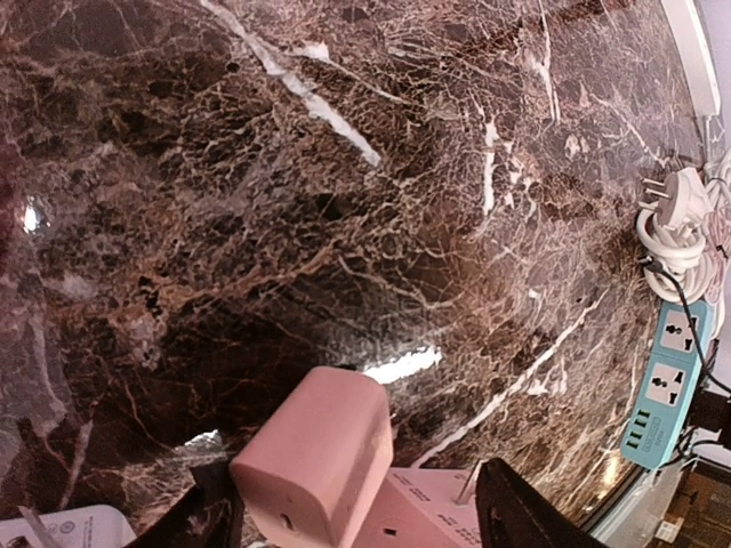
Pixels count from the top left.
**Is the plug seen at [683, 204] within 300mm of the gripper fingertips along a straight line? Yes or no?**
Yes

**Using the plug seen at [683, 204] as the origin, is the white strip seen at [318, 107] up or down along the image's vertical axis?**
up

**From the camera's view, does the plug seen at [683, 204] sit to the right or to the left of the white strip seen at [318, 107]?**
right

